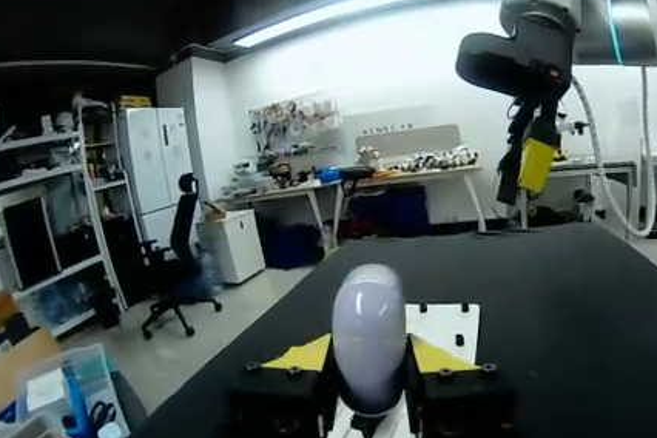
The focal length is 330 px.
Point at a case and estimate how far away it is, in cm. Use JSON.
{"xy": [369, 338], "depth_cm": 8.7}
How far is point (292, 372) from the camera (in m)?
0.076
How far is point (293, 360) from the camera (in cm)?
8.6
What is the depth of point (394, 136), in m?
3.176
